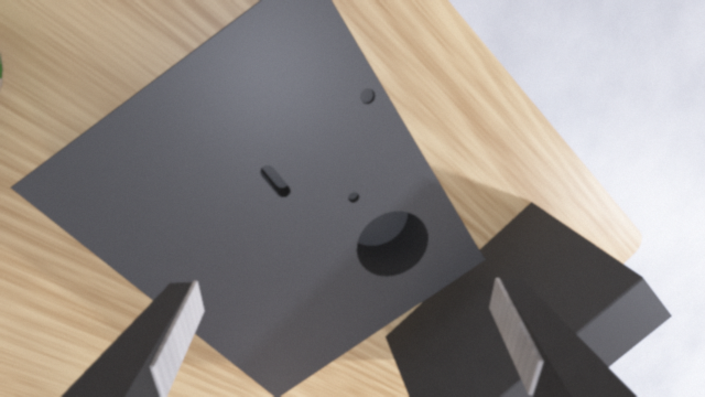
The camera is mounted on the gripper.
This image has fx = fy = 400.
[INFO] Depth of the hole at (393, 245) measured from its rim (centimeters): 3.8
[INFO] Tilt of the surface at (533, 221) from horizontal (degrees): 90
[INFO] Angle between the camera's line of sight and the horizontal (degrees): 63
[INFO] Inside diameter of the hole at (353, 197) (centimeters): 0.7
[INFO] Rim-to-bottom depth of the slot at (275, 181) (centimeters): 1.4
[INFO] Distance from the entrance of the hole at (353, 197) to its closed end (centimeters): 0.5
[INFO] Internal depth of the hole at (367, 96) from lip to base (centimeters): 0.5
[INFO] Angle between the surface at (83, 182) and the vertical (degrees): 90
